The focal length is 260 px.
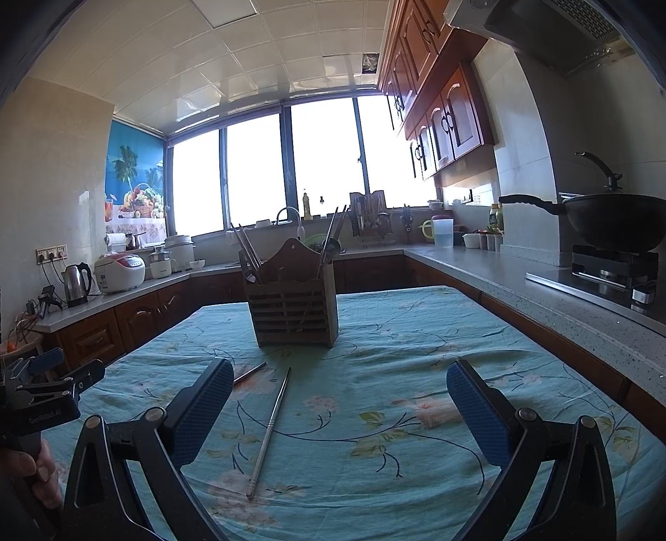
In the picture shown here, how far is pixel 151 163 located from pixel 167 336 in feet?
7.26

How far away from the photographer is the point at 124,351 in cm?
85.4

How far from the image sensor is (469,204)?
4.825 ft

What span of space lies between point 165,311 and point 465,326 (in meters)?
1.45

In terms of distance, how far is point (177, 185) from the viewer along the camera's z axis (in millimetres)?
2007

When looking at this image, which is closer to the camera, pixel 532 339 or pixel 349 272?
pixel 532 339

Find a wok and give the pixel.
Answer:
(612, 221)

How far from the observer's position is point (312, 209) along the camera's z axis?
78.20 inches

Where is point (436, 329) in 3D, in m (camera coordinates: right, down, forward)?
(0.165, 0.075, 0.403)

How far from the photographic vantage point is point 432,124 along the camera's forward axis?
1.18 m

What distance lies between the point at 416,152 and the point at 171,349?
6.037ft

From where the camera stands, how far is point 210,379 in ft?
0.27

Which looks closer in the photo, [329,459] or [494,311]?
[329,459]

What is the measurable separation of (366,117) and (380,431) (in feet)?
7.38

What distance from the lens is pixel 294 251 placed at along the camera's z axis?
0.44 m

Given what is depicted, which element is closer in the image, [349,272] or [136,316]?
[136,316]

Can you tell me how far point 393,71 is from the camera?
1.18 meters

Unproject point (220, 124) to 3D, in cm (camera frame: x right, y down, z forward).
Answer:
(-108.6, -148.6, 185.0)
